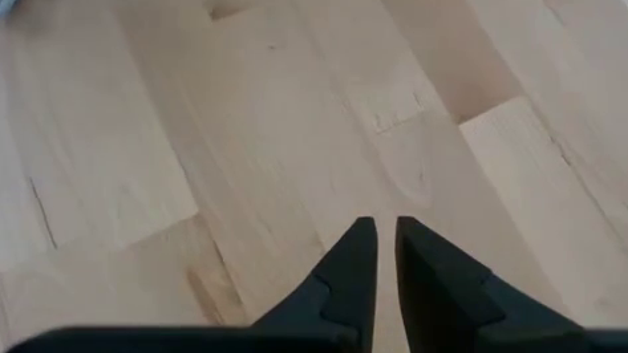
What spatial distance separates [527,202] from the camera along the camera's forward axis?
227 millimetres

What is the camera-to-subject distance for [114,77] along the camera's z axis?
244mm

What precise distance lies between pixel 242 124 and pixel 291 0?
0.083 metres

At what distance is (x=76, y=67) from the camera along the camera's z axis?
0.245 m

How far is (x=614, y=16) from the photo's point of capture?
0.255 m

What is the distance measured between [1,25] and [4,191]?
0.097 metres

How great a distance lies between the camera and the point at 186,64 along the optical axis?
0.807 ft

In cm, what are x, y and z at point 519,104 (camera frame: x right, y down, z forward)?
(12.0, -4.2, 24.1)

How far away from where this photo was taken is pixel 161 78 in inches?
9.60

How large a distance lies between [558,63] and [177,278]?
24.7 cm

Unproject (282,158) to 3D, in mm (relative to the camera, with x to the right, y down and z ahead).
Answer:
(-17, -10, 233)

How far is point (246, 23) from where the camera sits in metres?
0.253

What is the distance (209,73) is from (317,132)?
70mm

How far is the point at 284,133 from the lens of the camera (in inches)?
9.30

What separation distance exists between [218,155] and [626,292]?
0.227m

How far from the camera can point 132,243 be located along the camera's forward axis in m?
0.223

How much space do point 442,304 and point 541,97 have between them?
21.2 centimetres

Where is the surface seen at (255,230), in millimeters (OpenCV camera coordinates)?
(-29, 27, 224)
